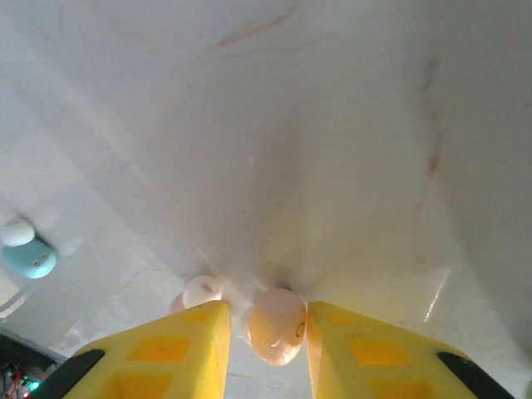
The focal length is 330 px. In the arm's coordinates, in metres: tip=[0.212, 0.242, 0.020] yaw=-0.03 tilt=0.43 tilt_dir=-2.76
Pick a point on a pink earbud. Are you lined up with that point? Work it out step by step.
Pink earbud: at (278, 325)
Where the gripper would land: (269, 316)
Offset right in the image ≈ 0.005 m
Offset up in the image ≈ 0.004 m
Image right, in the arm's axes = (cos(yaw), sin(yaw)) = (cos(-0.03), sin(-0.03)) = (1.000, -0.030)
Image up, in the arm's axes = (-sin(yaw), cos(yaw)) = (0.030, 1.000)
Move = offset right × image right + offset up × image up = 0.005 × (1.000, -0.030) + 0.004 × (0.030, 1.000) = (0.005, 0.004) m
Target = tip + move = (0.212, 0.242) + (0.005, 0.004) = (0.217, 0.246) m
Length of the move = √(0.005² + 0.004²) = 0.006 m
Lined up (within 0.02 m)? 0.006 < 0.02, so yes
